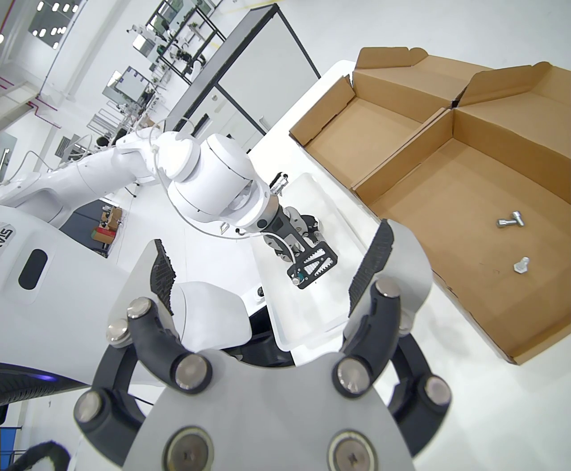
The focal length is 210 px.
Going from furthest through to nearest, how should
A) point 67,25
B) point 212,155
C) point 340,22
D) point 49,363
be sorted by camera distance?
point 67,25 → point 340,22 → point 49,363 → point 212,155

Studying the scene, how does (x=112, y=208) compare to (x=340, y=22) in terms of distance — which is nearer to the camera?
(x=340, y=22)

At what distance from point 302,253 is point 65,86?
7641 mm

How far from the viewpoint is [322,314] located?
0.412 metres

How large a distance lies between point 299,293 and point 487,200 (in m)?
0.374

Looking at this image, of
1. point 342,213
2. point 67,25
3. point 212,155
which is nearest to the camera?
point 212,155

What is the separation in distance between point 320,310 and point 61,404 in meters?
4.535

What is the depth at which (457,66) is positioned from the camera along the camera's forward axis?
493mm

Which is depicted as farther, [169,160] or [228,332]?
[228,332]

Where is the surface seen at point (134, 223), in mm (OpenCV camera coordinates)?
(-3016, -101, 4731)

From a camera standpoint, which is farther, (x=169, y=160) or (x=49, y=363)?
(x=49, y=363)

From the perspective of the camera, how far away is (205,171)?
25.1 centimetres

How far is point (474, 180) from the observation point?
0.326m

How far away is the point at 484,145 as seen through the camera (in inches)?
12.57

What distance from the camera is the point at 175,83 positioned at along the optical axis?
445.2 cm

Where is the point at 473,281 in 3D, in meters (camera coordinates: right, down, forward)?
(0.289, 0.077, 0.280)

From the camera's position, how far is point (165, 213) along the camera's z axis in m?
3.729

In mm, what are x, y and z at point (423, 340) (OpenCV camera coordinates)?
(224, 165, 294)

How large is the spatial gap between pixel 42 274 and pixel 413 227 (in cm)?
59.9

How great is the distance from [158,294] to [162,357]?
3.1 cm

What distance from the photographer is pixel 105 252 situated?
4.998 m

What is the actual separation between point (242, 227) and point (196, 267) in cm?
225.0

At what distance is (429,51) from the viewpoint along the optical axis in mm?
1311
